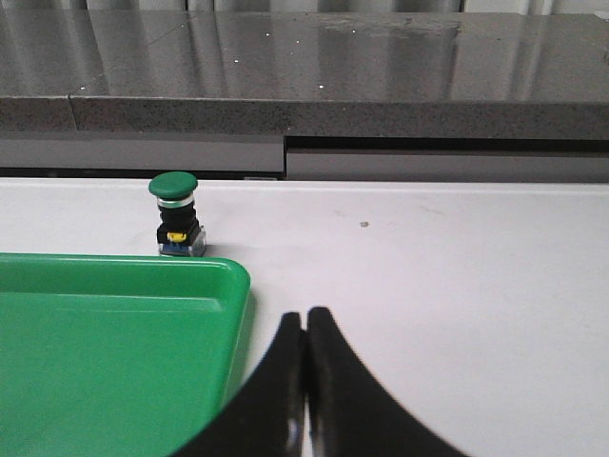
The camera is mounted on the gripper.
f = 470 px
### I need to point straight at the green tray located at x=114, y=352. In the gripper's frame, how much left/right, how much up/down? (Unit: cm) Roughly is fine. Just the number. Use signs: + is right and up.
(-13, -13)

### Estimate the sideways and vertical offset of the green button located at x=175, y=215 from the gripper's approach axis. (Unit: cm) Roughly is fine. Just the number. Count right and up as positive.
(-11, -6)

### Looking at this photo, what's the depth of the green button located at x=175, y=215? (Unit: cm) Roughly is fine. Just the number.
38

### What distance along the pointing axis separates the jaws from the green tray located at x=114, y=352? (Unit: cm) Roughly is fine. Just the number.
17

